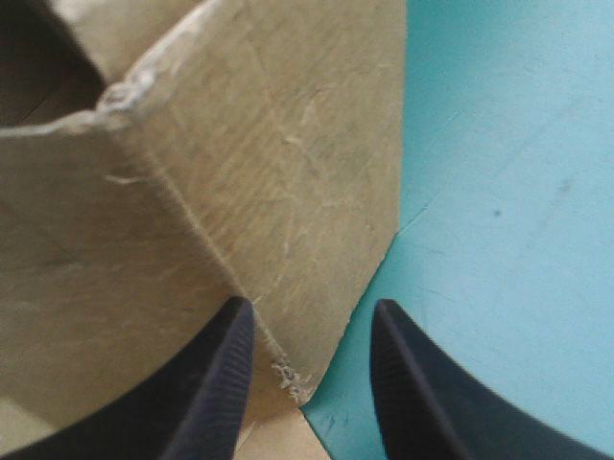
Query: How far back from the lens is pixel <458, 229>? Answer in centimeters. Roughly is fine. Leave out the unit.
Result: 25
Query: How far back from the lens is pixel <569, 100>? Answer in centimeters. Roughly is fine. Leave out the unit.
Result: 27
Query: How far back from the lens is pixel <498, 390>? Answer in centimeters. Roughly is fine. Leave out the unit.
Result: 21
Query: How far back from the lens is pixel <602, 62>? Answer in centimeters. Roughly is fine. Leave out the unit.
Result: 27
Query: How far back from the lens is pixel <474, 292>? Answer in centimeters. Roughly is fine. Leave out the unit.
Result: 23
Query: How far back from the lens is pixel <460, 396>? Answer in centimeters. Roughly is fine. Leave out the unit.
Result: 8
